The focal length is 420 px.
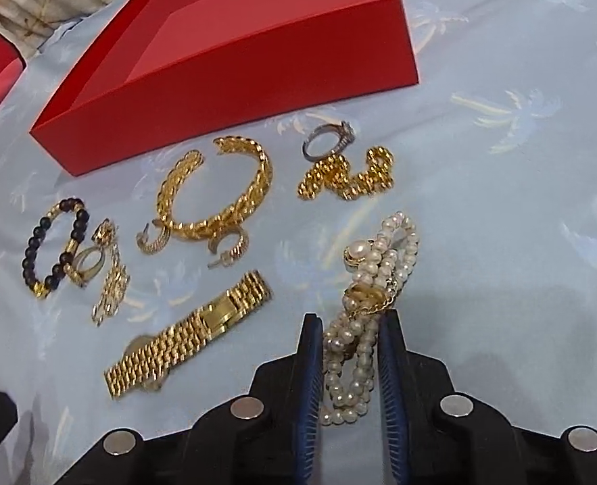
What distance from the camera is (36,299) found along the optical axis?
213 millimetres

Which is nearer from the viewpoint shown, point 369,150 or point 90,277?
point 369,150

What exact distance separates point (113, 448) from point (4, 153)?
0.464m

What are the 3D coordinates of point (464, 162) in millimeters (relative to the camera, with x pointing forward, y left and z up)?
(153, -64, 31)

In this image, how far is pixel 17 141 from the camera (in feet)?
1.259

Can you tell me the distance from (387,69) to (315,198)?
7.1 centimetres

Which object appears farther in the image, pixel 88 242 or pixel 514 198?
pixel 88 242

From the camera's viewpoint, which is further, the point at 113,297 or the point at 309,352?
the point at 113,297

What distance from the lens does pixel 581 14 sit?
0.572ft

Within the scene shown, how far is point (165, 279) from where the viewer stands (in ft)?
0.587

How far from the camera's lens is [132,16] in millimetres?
340

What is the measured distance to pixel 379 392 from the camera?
0.117 m

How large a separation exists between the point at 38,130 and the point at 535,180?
0.280 meters

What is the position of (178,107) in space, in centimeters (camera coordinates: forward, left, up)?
(20.9, 6.5, 7.1)

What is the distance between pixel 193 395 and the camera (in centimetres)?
14.3

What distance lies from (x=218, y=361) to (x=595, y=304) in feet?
0.425

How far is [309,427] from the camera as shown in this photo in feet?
0.240

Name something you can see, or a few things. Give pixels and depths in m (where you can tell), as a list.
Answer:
- empty red box [241, 41]: 0.173 m
- gold chain [347, 182]
- gold watch [187, 338]: 0.153 m
- pearl bracelet [376, 284]
- gold bangle [214, 196]
